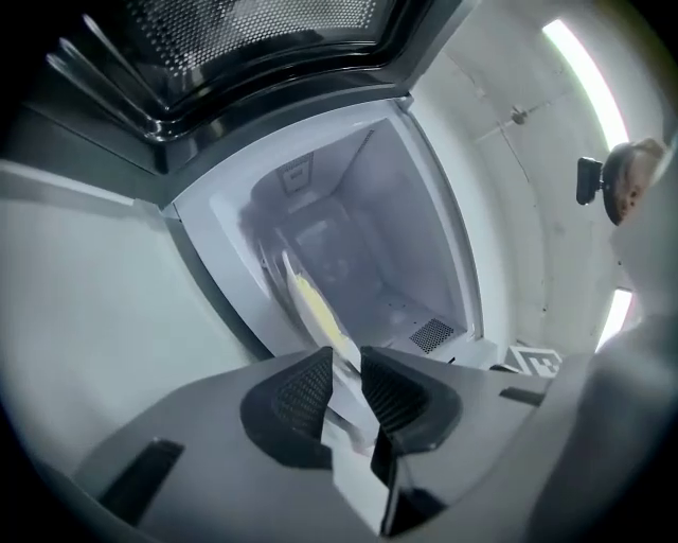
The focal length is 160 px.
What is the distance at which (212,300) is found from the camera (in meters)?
0.12

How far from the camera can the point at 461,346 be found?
0.608 ft

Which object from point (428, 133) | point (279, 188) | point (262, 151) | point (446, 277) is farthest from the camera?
point (428, 133)

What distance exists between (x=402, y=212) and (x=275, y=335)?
8.20 inches

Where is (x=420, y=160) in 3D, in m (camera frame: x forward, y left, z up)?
(0.127, -0.077, 0.107)

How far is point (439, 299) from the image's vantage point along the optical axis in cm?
22.0

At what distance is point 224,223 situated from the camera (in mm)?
110

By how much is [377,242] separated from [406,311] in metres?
0.16

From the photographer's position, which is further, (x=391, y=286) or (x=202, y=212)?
(x=391, y=286)

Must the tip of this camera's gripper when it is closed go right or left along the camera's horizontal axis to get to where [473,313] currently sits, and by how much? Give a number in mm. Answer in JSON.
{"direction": "right", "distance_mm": 171}

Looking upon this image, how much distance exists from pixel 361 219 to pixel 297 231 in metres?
0.15

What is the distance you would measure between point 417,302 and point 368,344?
0.12 metres

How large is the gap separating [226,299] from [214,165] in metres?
0.11

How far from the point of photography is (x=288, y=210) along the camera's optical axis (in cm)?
32.8

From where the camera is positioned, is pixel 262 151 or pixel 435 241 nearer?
pixel 262 151

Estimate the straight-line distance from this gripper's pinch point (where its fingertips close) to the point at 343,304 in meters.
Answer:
0.29

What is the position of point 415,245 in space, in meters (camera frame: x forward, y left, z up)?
(0.216, -0.108, 0.037)

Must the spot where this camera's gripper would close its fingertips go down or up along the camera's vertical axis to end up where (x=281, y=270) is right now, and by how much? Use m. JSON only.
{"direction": "up", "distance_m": 0.054}

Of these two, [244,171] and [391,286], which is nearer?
[244,171]

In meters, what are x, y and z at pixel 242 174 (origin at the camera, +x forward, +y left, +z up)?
(0.102, 0.077, 0.076)

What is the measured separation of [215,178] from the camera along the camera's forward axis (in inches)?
3.56

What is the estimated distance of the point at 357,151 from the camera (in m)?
0.17

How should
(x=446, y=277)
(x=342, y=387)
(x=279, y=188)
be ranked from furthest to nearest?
(x=279, y=188)
(x=446, y=277)
(x=342, y=387)

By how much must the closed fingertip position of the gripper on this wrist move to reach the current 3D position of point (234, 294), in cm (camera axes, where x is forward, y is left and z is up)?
(0.4, 9.3, 3.5)

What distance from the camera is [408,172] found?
5.50 inches

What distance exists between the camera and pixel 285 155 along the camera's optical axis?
111 millimetres

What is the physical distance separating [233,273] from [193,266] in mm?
46
